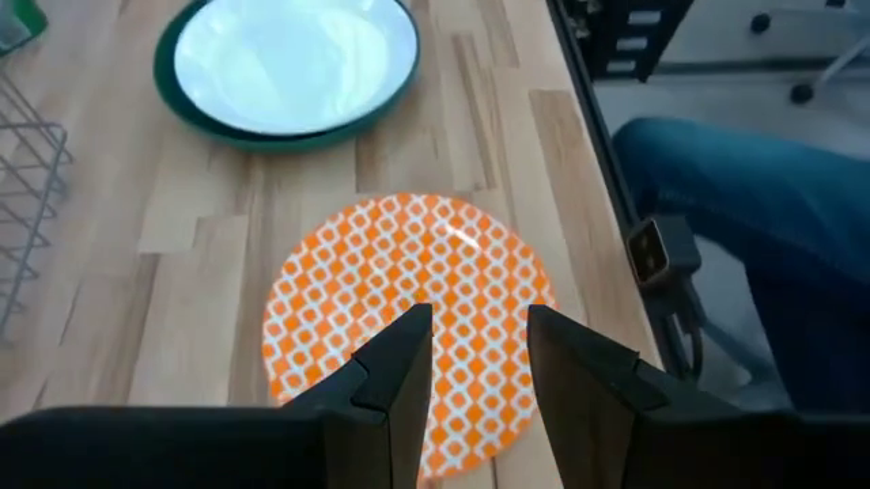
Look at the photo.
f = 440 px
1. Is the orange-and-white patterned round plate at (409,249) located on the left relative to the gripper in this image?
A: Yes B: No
A
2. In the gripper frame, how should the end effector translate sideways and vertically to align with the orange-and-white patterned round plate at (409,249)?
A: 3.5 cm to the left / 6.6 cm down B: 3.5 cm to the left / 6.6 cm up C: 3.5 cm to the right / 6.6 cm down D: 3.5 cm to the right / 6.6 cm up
A
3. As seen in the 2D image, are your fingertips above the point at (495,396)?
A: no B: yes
B
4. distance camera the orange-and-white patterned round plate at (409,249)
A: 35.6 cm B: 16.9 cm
A
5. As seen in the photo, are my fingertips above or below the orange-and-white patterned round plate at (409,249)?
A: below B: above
A
